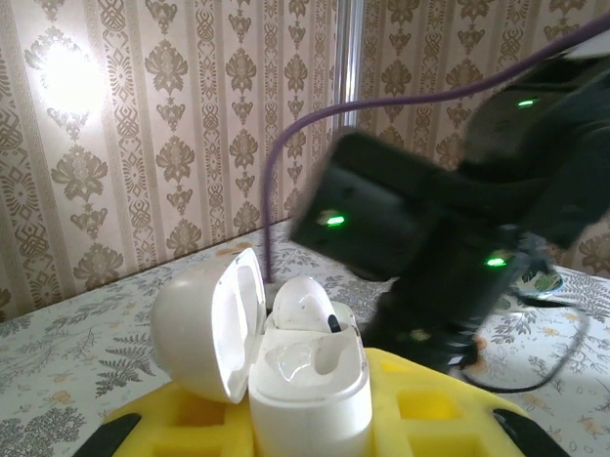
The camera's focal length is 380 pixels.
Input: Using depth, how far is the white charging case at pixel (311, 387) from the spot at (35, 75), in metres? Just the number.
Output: 0.532
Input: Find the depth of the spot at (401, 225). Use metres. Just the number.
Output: 0.183
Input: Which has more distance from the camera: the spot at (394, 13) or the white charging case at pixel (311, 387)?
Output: spot at (394, 13)
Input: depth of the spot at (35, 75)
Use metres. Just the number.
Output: 0.439
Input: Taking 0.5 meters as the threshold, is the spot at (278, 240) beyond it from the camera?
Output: yes
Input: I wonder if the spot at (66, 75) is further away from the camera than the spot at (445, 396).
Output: yes
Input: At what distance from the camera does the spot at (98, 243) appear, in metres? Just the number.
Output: 0.538
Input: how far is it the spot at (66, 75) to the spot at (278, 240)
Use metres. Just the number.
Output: 0.403
